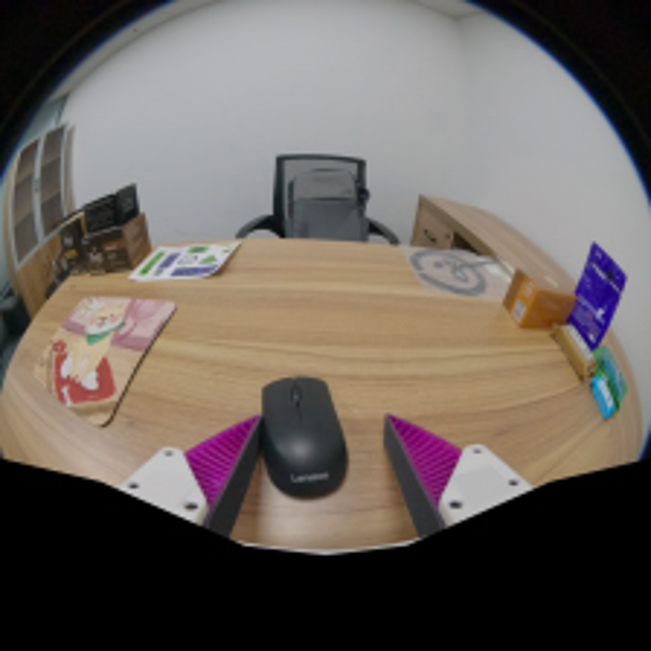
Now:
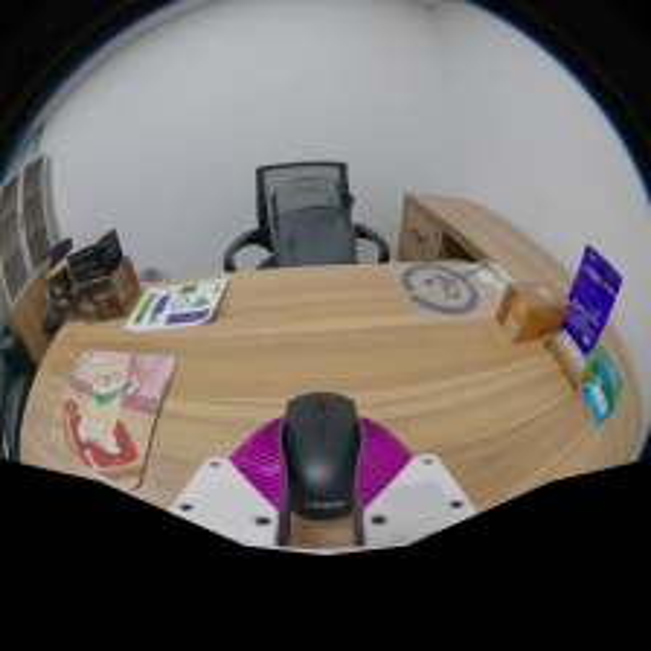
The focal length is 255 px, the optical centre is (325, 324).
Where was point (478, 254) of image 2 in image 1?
[487, 251]
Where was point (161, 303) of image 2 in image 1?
[169, 259]
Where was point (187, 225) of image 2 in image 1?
[202, 207]
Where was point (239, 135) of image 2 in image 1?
[263, 124]
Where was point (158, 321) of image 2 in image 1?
[164, 273]
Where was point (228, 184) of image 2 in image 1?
[246, 171]
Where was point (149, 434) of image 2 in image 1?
[132, 370]
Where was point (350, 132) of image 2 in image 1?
[371, 132]
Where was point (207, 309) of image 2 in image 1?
[215, 265]
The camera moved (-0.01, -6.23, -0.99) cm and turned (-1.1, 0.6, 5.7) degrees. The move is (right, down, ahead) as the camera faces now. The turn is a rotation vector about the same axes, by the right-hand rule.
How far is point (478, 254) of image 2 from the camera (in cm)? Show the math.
Same point in image 1: (487, 251)
Lens distortion: too large to triangulate
Depth by eye ≈ 61.6 cm
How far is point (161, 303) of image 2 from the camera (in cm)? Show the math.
Same point in image 1: (169, 259)
Lens distortion: too large to triangulate
Depth by eye ≈ 41.8 cm
